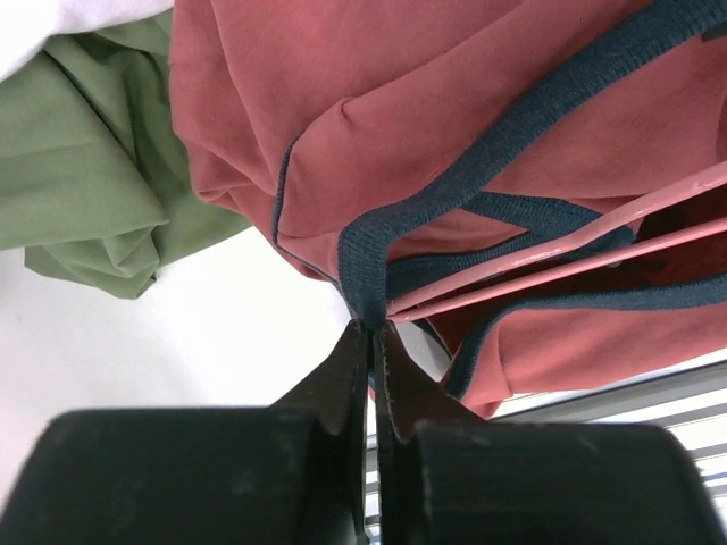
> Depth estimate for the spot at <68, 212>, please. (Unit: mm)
198 mm
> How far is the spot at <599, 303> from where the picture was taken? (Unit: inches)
6.4 in
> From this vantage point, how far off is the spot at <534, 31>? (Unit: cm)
11.5 cm
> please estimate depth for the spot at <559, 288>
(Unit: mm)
172 mm
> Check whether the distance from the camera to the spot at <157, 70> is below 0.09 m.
no
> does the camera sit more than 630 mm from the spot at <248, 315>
no
